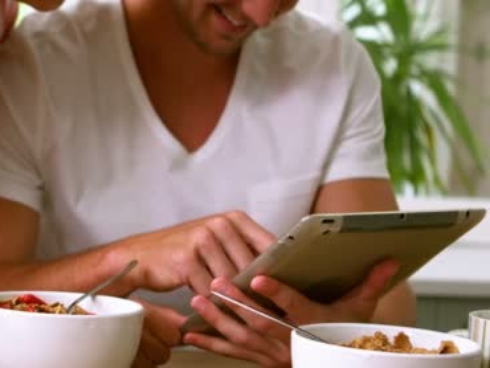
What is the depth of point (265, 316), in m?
1.63
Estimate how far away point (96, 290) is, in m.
1.65
